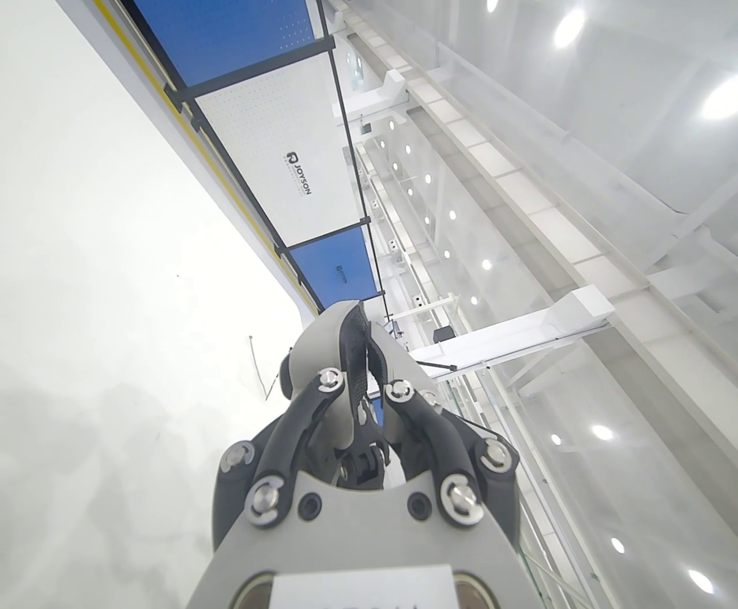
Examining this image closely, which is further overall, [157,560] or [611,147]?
[611,147]

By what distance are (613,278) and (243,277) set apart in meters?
3.599

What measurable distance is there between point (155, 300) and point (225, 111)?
6.820ft

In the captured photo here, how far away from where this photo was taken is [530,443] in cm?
455.4

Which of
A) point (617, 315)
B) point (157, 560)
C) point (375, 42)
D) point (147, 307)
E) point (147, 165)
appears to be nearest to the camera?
point (157, 560)

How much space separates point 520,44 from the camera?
10.101ft

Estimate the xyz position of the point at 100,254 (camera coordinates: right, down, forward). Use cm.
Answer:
(-22.4, -5.7, 21.9)

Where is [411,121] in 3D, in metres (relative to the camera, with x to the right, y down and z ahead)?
(1.061, -4.160, 5.463)

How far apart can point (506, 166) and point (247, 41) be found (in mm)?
3593

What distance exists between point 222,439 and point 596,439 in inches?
179.45

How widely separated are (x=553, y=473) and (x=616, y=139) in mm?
4639

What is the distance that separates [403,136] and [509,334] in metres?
5.266

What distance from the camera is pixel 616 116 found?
7.783ft

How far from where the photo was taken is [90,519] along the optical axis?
15.1cm

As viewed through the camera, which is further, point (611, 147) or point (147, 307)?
point (611, 147)

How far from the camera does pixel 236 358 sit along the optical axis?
1.262ft

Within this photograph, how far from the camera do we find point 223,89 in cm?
158.8

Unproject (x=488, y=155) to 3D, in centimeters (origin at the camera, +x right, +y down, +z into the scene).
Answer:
(189.7, -245.7, 387.9)

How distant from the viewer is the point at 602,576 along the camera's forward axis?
3.249m

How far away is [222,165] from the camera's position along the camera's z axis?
2.069 meters

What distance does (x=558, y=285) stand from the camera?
345.6 centimetres

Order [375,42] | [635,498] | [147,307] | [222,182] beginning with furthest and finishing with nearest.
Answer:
[375,42] → [635,498] → [222,182] → [147,307]

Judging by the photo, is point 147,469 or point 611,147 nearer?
point 147,469
